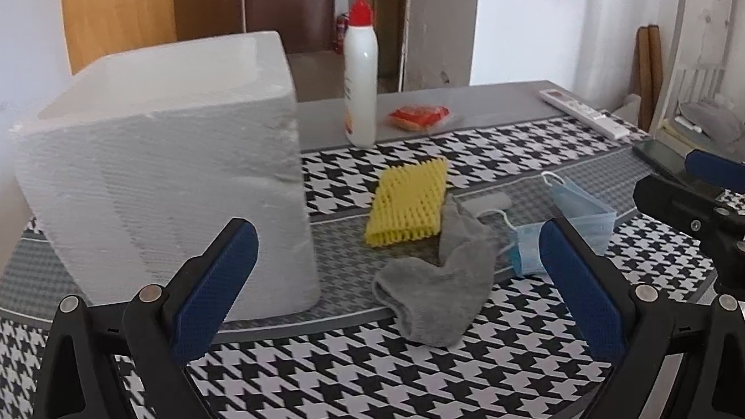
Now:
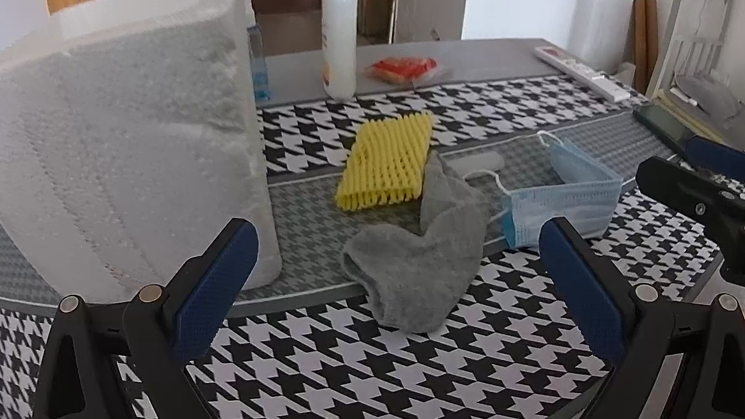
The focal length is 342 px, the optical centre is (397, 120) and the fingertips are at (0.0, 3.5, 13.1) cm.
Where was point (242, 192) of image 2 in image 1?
[296, 231]
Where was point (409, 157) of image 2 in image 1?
[428, 200]
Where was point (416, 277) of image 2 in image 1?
[437, 301]
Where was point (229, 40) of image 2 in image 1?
[293, 112]
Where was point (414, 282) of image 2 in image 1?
[436, 304]
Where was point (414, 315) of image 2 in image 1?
[436, 332]
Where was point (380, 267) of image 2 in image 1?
[406, 293]
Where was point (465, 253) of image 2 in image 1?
[478, 280]
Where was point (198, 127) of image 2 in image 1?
[264, 180]
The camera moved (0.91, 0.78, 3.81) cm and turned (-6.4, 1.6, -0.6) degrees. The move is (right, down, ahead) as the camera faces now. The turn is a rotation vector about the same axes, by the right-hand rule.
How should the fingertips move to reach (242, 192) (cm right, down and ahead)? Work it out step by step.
Same point in image 1: (296, 231)
Lens distortion: too large to triangulate
Estimated depth ≈ 13.9 cm
Right of the camera ≈ -6.9 cm
Down from the camera ≈ 3.2 cm
Offset = (right, down, depth) - fingertips = (-6.9, 3.2, 13.9) - (0.0, 3.5, 13.1) = (-6.9, -0.3, 0.8) cm
Is that point where the fingertips would close? no
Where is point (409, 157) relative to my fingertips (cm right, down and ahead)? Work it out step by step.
Same point in image 1: (428, 200)
Lens distortion: small
Corrected for the turn = (428, 200) rotated by (6.4, -1.6, 0.6) degrees = (417, 161)
Shift in x = 417 - 409 = 8 px, too small to triangulate
Estimated depth ≈ 25.3 cm
Right of the camera = (x - centre x) × depth / focal length = (409 - 397) × 25.3 / 342 = 0.9 cm
Down from the camera = (y - centre y) × depth / focal length = (157 - 120) × 25.3 / 342 = 2.7 cm
Offset = (right, down, depth) - fingertips = (0.9, 2.7, 25.3) - (0.0, 3.5, 13.1) = (0.9, -0.8, 12.2) cm
Is that point where the fingertips would close? no
